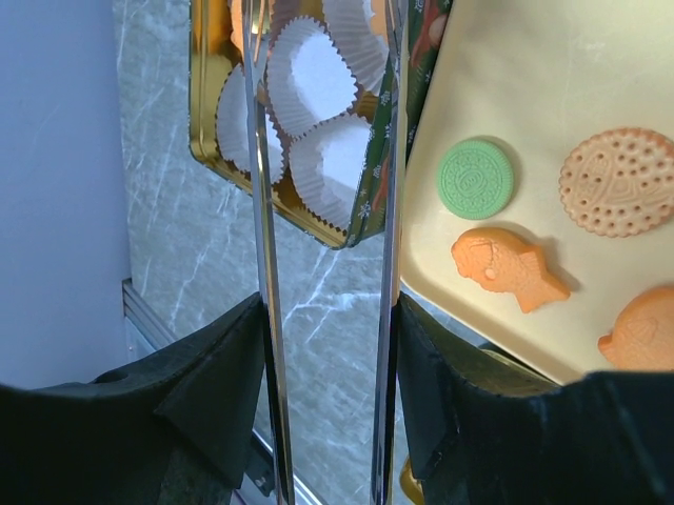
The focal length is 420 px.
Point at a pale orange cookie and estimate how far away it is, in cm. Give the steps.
Location: (616, 181)
Endpoints: (616, 129), (616, 236)
Apparent size = 236 − 129 = 107 px
True size ≈ 4.7 cm
Distance = focal length × true size / apparent size = 420 × 4.7 / 107 = 18.4 cm
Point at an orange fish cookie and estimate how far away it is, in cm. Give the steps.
Location: (492, 257)
Endpoints: (459, 236), (565, 299)
Apparent size = √((565 − 459)² + (299 − 236)²) = 123 px
True size ≈ 6.3 cm
Distance = focal length × true size / apparent size = 420 × 6.3 / 123 = 21.5 cm
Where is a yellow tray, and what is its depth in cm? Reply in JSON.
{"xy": [534, 76], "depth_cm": 19.7}
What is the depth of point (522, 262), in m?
0.213
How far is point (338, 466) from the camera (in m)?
0.416
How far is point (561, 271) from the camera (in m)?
0.215
